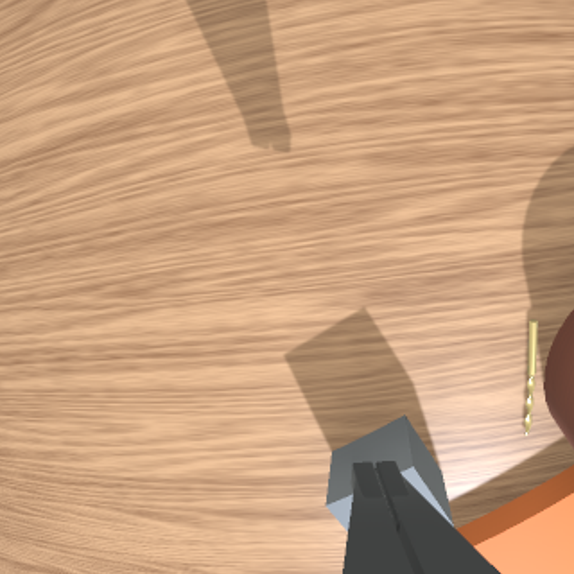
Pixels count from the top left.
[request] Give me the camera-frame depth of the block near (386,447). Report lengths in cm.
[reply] 20.5 centimetres
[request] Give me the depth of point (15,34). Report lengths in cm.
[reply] 19.8 centimetres
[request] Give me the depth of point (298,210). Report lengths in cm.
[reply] 20.3 centimetres
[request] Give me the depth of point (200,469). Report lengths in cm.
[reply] 24.9 centimetres
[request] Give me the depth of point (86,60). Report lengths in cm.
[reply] 19.8 centimetres
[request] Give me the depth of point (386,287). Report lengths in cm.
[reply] 20.7 centimetres
